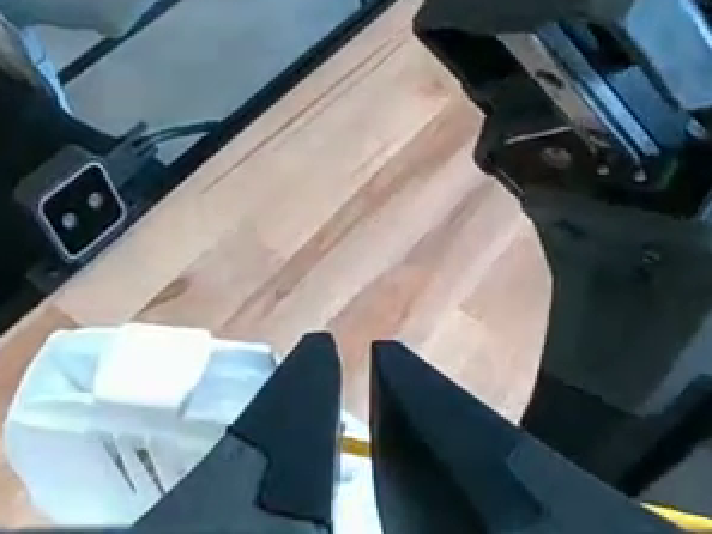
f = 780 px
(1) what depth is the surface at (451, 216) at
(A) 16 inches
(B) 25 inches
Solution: A
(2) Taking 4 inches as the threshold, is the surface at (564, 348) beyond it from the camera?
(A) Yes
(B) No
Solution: A
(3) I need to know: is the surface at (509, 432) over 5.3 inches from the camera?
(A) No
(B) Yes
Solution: A
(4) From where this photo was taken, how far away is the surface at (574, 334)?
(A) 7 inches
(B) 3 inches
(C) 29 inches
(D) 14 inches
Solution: A
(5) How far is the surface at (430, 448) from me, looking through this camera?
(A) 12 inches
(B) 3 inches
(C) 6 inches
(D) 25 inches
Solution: B
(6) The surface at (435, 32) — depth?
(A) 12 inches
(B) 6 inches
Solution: B
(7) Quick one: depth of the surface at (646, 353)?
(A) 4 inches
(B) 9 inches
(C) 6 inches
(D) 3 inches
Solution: C
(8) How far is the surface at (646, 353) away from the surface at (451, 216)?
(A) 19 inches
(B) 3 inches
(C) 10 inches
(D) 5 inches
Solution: C
